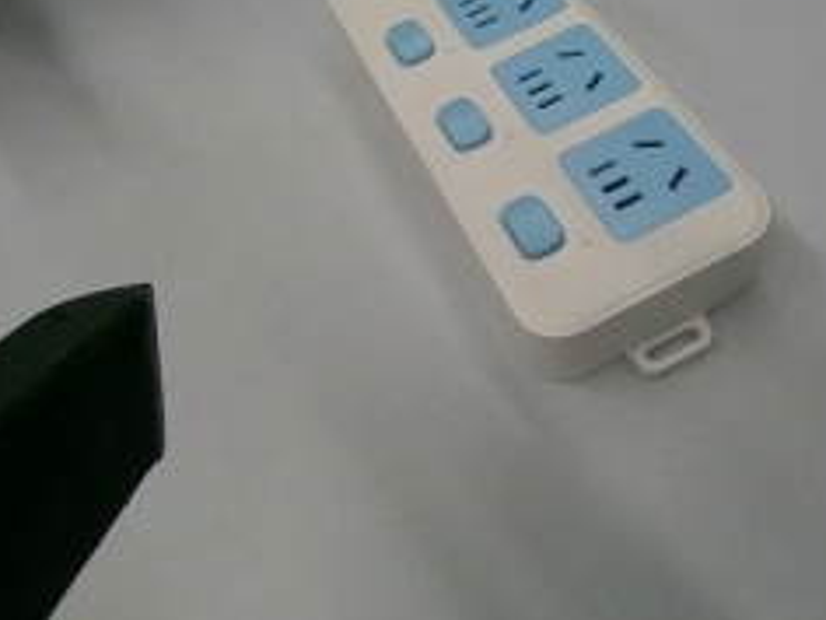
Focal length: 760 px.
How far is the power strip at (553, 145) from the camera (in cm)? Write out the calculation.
Real size ≈ 7.0 cm
Opposite edges: (448, 206), (661, 85)
Size in pixels = √((661 − 448)² + (206 − 85)²) = 245 px
Distance from the camera = focal length × real size / size in pixels = 760 × 7.0 / 245 = 21.7 cm
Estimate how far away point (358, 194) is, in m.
0.255
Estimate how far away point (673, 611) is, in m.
0.171
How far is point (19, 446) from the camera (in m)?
0.067
